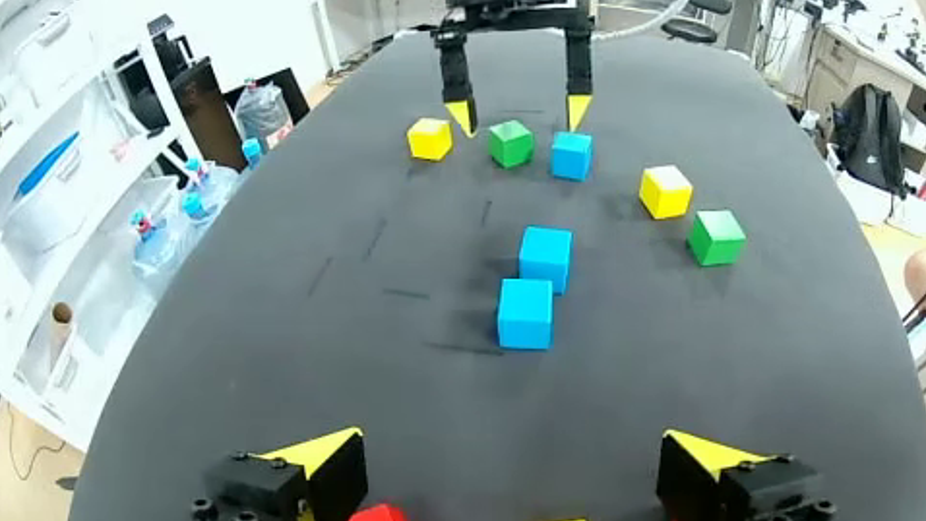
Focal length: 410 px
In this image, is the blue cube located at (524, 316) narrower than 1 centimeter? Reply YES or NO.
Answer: NO
